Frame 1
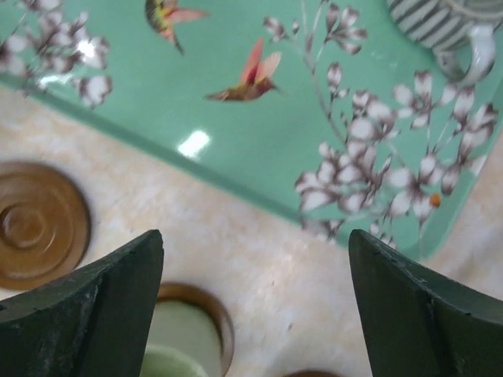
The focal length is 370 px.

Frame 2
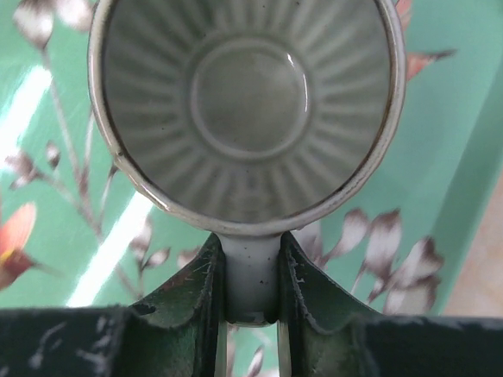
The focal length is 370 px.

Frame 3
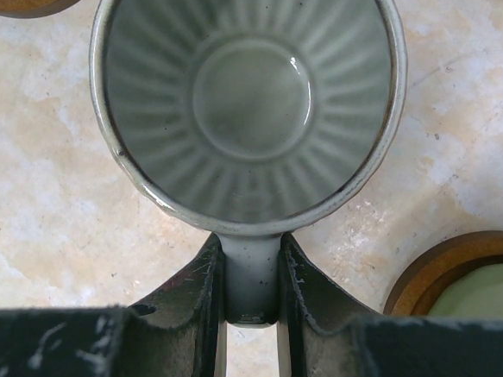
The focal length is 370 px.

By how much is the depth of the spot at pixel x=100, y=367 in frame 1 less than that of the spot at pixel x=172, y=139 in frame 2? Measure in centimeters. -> 3.4 centimetres
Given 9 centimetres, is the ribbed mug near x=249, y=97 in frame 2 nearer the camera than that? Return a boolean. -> false
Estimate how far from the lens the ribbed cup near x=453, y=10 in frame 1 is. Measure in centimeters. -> 24.2 centimetres
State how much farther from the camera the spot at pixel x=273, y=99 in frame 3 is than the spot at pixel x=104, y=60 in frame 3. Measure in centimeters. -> 4.0 centimetres
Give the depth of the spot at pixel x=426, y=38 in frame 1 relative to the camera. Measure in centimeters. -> 27.7 centimetres
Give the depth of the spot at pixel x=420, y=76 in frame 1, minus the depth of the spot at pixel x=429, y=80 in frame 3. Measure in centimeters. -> 14.3 centimetres
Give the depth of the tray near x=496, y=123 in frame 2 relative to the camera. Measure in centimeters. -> 17.1 centimetres
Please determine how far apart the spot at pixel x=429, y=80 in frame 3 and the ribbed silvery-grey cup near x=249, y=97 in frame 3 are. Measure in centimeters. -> 9.5 centimetres
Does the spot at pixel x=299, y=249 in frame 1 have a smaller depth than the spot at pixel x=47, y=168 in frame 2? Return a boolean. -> false
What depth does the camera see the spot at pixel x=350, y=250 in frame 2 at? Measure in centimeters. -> 18.4 centimetres
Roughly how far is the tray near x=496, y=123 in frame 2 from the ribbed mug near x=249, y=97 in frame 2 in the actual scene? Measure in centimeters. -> 12.2 centimetres
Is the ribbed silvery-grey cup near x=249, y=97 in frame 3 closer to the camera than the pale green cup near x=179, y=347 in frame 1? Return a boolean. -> true
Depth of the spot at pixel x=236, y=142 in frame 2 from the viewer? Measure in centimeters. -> 13.9 centimetres
